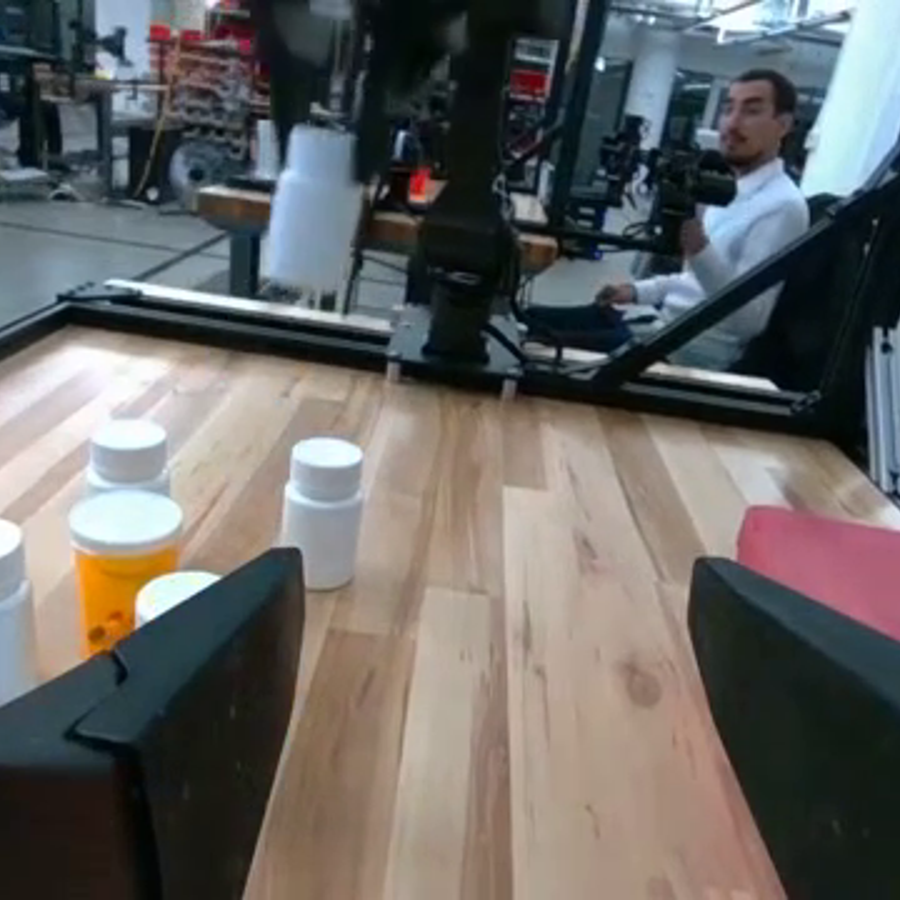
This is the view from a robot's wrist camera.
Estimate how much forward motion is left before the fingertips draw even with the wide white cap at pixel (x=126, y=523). about 20.5 centimeters
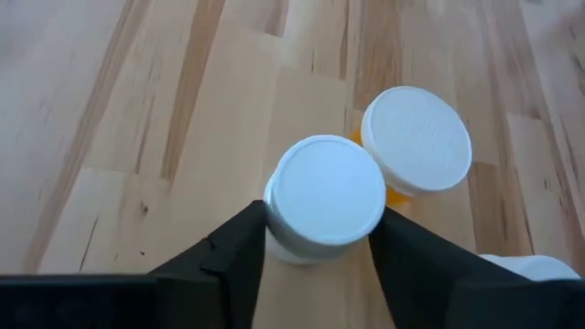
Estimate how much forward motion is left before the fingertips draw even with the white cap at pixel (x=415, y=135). about 1.3 centimeters
